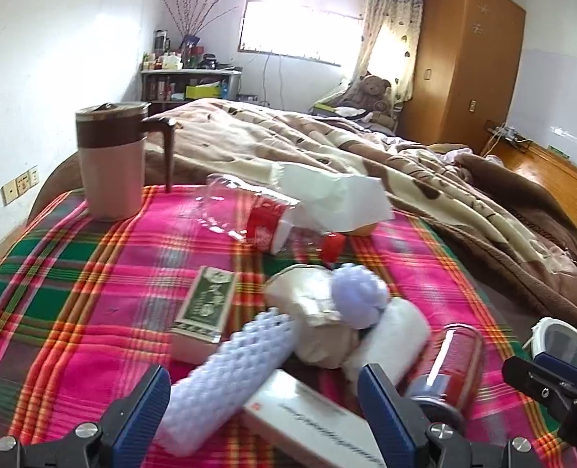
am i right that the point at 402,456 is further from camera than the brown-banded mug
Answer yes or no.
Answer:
No.
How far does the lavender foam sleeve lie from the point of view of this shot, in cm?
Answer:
It's roughly 14.4 centimeters from the lens.
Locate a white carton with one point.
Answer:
317,433
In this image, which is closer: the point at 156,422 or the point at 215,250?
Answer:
Should be the point at 156,422.
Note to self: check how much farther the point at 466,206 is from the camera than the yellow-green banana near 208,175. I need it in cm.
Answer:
No yellow-green banana in view, so I can't say.
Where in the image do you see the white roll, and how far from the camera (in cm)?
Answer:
387,338, 20.2 centimeters
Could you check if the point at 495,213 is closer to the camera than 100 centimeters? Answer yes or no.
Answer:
Yes.
